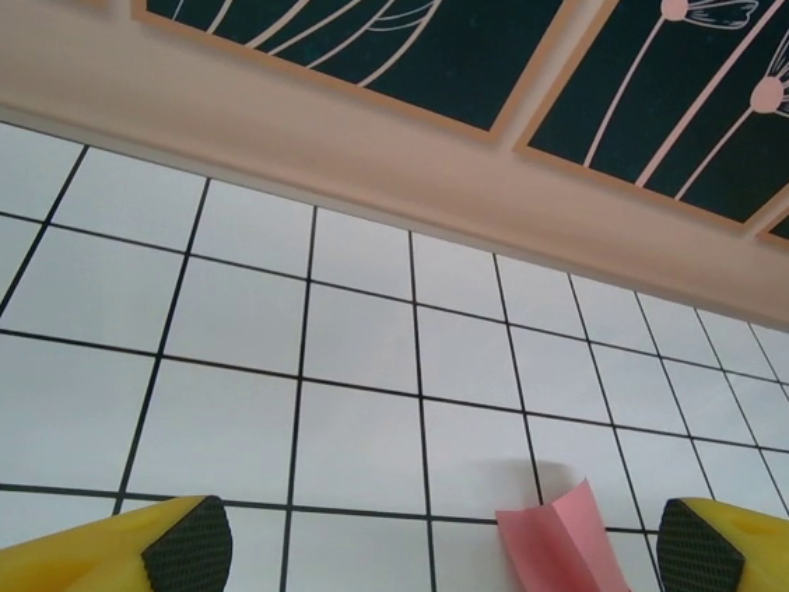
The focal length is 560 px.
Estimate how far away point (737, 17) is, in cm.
47.3
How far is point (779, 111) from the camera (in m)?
0.549
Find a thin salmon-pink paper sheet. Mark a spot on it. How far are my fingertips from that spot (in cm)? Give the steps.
Where the fingertips would meet: at (445, 522), depth: about 9.4 cm
Thin salmon-pink paper sheet: at (558, 547), depth: about 39.3 cm
Forward = object depth - fingertip depth = 39.3 - 9.4 = 29.9 cm
Right of the fingertips: about 8.6 cm
Down from the fingertips: about 12.8 cm
Straight-line distance = sqrt(forward^2 + right^2 + down^2) = sqrt(29.9^2 + 8.6^2 + 12.8^2) = 33.6 cm
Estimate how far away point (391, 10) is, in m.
0.447
